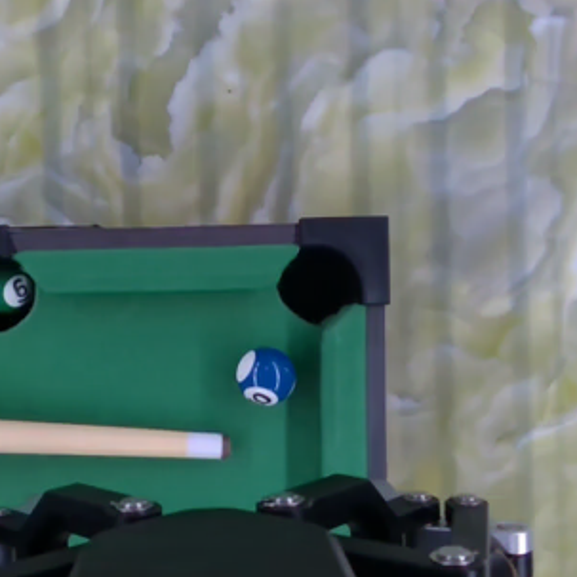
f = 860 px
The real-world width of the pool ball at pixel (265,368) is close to 1.0 inches.
